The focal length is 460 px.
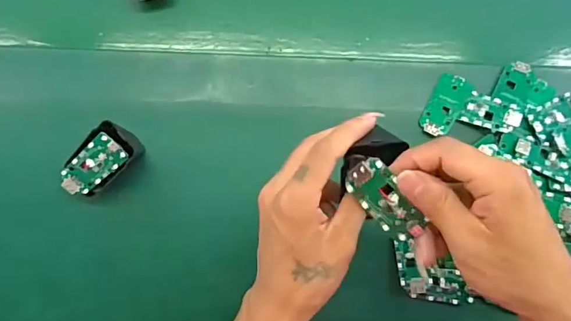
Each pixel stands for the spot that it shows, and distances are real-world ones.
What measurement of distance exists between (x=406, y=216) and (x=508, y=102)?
0.699 ft

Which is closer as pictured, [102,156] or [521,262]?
[521,262]

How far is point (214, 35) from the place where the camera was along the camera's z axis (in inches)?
18.53

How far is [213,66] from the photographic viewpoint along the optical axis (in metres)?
0.453

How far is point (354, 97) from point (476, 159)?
0.668 ft

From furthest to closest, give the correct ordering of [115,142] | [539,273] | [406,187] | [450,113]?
[450,113] > [115,142] > [406,187] > [539,273]

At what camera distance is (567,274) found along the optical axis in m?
0.262

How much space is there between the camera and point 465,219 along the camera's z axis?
27.6cm

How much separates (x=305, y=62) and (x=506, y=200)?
0.256m

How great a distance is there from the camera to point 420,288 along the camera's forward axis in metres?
0.433

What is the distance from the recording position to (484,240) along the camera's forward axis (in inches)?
10.57

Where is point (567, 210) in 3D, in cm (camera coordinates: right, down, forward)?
(25.6, 4.5, 41.9)

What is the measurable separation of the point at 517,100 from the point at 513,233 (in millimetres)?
231

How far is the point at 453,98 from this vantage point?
45.1 cm

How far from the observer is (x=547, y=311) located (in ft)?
0.875

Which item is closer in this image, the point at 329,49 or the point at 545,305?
the point at 545,305

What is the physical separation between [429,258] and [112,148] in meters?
0.279

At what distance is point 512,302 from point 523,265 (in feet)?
0.091

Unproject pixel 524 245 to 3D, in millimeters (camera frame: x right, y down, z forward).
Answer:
(134, 48, 258)

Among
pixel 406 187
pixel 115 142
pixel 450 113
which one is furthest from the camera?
pixel 450 113

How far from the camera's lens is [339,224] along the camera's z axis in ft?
1.007

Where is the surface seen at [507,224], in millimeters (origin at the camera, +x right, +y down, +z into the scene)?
(125, 36, 261)

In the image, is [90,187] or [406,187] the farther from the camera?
[90,187]
